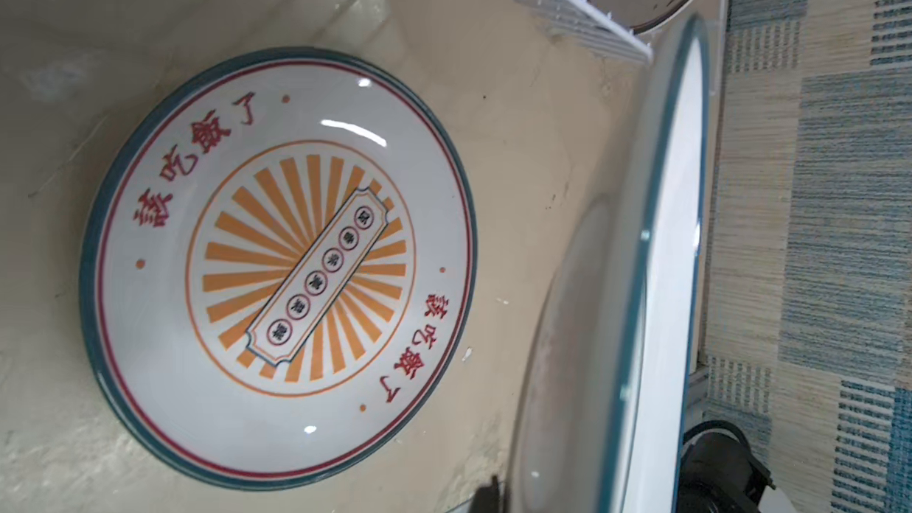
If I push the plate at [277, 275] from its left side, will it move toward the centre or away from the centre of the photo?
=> toward the centre
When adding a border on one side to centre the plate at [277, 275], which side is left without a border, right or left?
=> right
